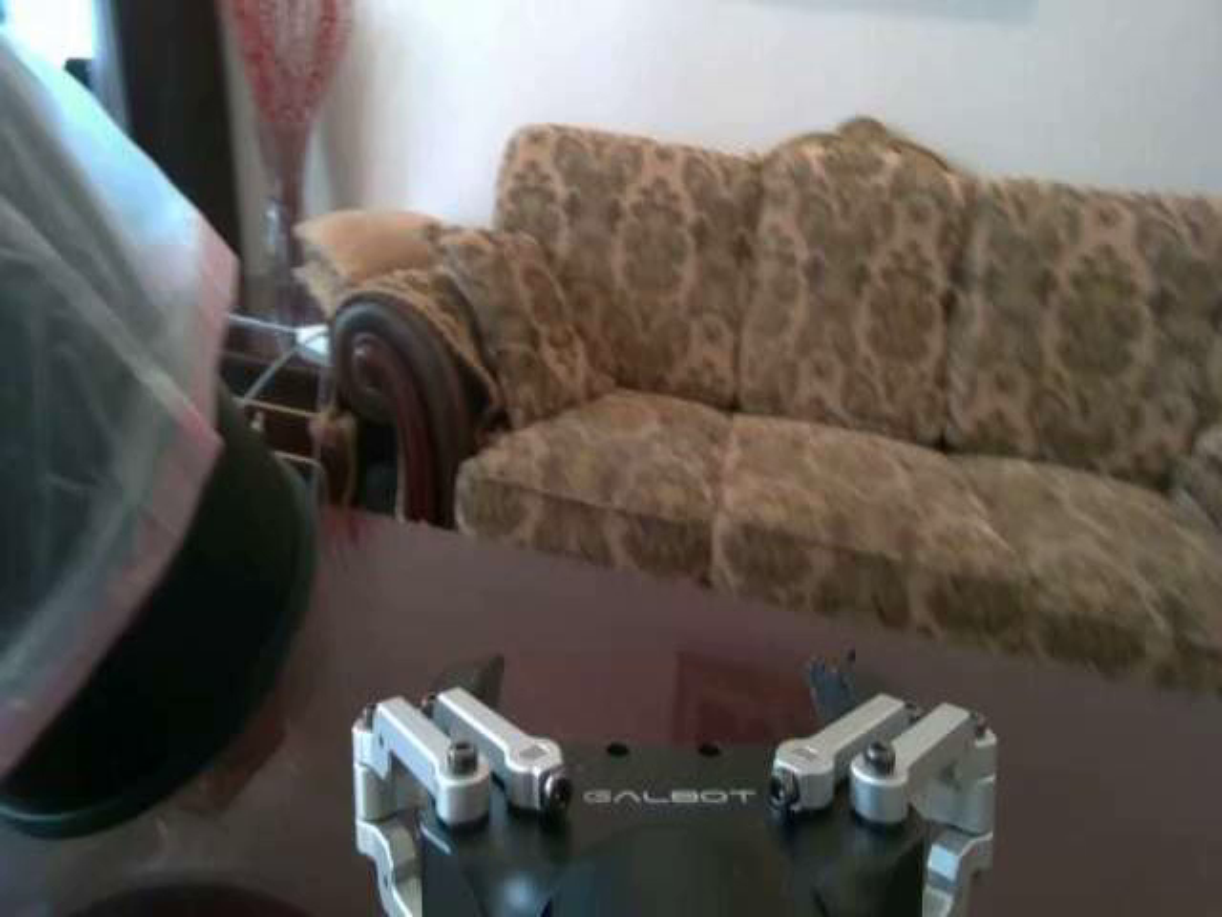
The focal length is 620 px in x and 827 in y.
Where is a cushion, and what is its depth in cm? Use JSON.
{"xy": [608, 482], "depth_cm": 125.4}
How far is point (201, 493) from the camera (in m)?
0.344
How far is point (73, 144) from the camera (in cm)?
29.4
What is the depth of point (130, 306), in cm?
30.3
